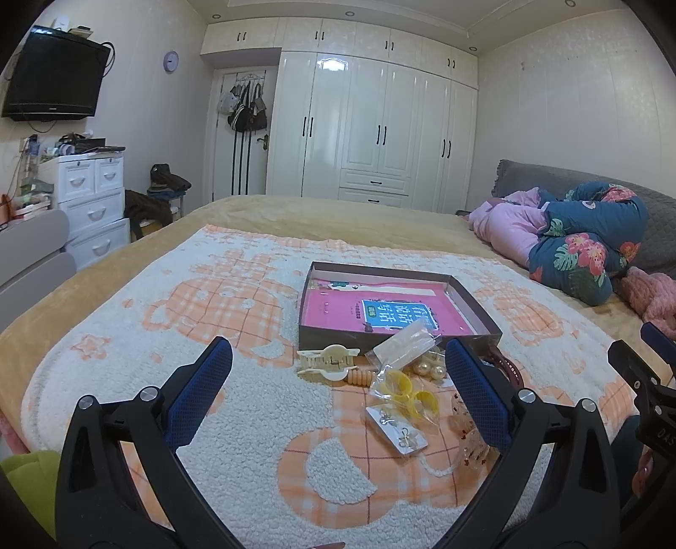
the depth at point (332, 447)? 18.9 cm or so.
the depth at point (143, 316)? 31.2 cm or so.
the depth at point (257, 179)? 306.3 cm or so.
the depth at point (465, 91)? 232.5 cm or so.
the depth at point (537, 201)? 132.4 cm or so.
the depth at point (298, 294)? 46.1 cm or so.
